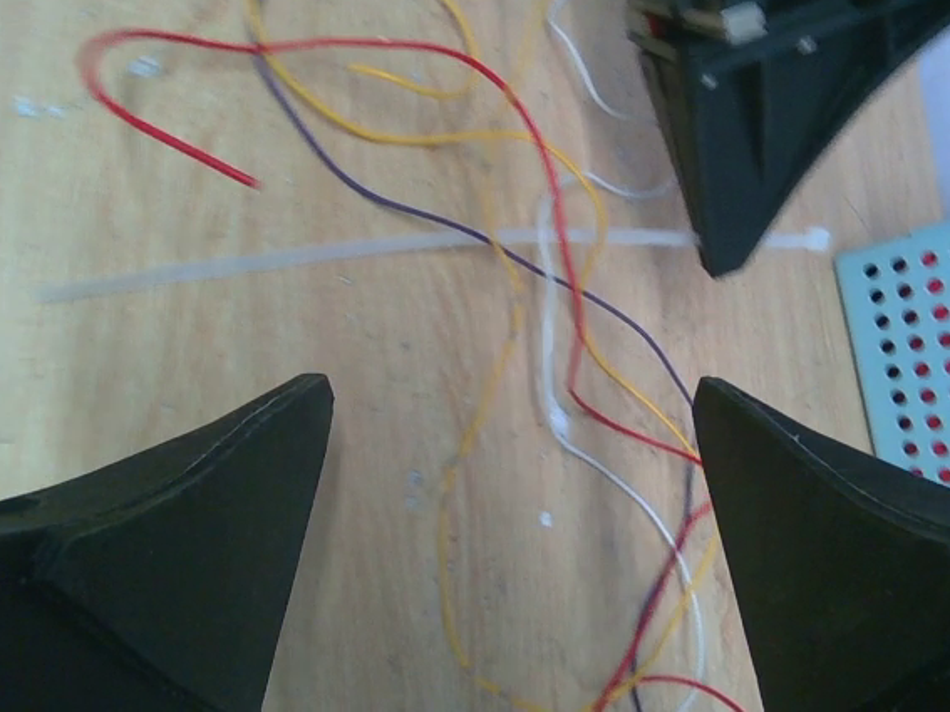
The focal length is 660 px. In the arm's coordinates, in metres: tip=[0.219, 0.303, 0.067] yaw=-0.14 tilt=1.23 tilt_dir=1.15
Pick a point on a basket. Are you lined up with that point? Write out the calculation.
Basket: pixel (920, 294)
Going straight down, the gripper lands at: (387, 415)
Error right in the image ≈ 0.295 m
Error up in the image ≈ 0.082 m
Image right, in the arm's axes = (cos(yaw), sin(yaw)) = (cos(-0.14), sin(-0.14)) = (0.990, -0.140)
Image up, in the arm's axes = (-sin(yaw), cos(yaw)) = (0.140, 0.990)
Move = error right × image right + error up × image up = 0.295 × (0.990, -0.140) + 0.082 × (0.140, 0.990) = (0.304, 0.040) m
Goal = tip + move = (0.219, 0.303) + (0.304, 0.040) = (0.523, 0.343) m
Distance to move = √(0.304² + 0.040²) = 0.307 m
Lined up (within 0.02 m)? 0.307 ≥ 0.02, so no
